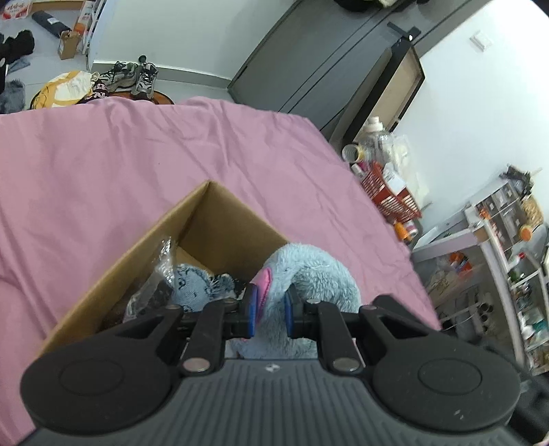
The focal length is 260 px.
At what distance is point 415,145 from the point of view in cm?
90.6

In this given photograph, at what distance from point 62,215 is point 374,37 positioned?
129.3 cm

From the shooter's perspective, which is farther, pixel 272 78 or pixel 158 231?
pixel 272 78

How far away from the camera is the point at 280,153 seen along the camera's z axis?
0.453 metres

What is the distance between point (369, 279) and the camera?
16.35 inches

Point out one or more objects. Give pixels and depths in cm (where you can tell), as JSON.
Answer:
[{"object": "pink bedsheet", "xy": [137, 165], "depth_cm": 26.2}, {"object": "red basket", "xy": [387, 192], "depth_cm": 59.5}, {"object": "fluffy light-blue plush toy", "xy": [308, 278], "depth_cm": 14.2}, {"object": "clear plastic bag", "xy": [158, 274]}, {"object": "open cardboard box", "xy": [137, 247], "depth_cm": 13.5}, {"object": "shelf rack", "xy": [507, 247]}]

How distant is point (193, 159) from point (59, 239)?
199mm

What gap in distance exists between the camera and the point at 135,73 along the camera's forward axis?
0.893 metres

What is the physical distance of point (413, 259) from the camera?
745 millimetres

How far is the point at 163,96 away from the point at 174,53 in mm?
270

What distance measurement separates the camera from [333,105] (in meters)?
1.100

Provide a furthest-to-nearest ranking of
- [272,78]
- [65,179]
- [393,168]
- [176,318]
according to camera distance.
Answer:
[272,78], [393,168], [65,179], [176,318]

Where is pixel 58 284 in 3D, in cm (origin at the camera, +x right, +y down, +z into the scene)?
(-17.8, 4.7, 15.4)

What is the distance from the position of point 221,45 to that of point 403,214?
126.9 cm

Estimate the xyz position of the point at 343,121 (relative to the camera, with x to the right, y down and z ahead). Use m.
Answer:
(0.218, -0.324, 0.703)

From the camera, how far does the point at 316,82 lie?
111.8 centimetres

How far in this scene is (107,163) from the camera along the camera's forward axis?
237 millimetres

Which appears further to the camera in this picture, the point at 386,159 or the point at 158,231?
the point at 386,159
